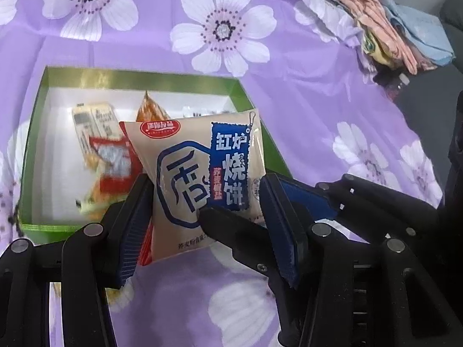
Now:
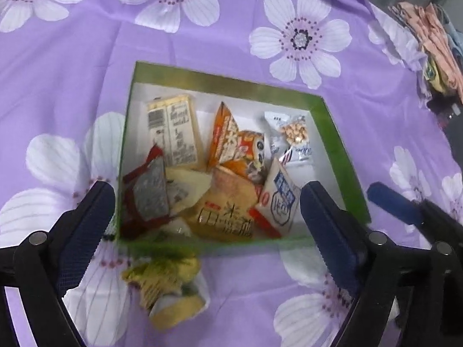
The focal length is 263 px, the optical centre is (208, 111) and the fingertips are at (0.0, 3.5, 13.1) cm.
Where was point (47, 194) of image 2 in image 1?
out of view
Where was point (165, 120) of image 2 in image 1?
[91, 122]
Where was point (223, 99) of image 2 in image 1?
[141, 95]
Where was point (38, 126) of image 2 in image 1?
out of view
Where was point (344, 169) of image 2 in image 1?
[266, 147]
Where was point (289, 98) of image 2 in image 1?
[206, 85]
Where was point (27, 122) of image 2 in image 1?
out of view
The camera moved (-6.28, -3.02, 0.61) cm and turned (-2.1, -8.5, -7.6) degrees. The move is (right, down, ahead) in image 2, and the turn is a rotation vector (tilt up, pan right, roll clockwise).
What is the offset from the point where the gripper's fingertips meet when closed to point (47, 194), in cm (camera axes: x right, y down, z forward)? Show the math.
Same point in image 1: out of view, so can't triangulate
Depth by eye ≈ 21.8 cm
Right of the camera ≈ -16.1 cm
Down from the camera ≈ 8.3 cm
Offset = (right, down, depth) - fingertips = (-16.1, 8.3, 21.8) - (0.0, 3.5, 13.1) = (-16.1, 4.8, 8.7) cm
Between the fingers? no
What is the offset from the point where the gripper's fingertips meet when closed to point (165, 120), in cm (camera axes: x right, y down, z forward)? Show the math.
Same point in image 1: (91, 122)
Lens distortion: too large to triangulate
Depth by eye ≈ 30.8 cm
Right of the camera = (x - centre x) · depth / focal length = (165 - 208) · 30.8 / 263 = -5.0 cm
Down from the camera = (y - centre y) · depth / focal length = (120 - 111) · 30.8 / 263 = 1.1 cm
Offset = (right, down, depth) - fingertips = (-5.0, 1.1, 30.8) - (0.0, 3.5, 13.1) = (-5.0, -2.4, 17.7) cm
Between the fingers? no
